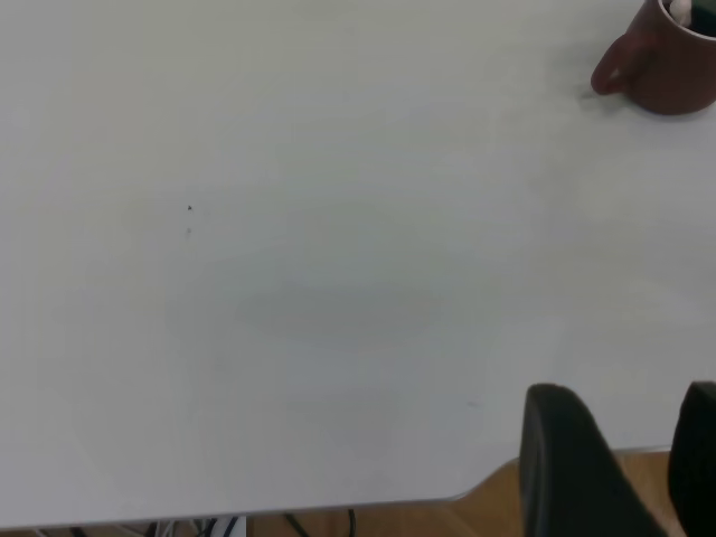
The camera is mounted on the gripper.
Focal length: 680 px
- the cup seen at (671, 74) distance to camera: 0.524 m.
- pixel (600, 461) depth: 0.096 m.
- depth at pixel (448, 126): 0.576 m.
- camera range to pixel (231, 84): 0.591 m.
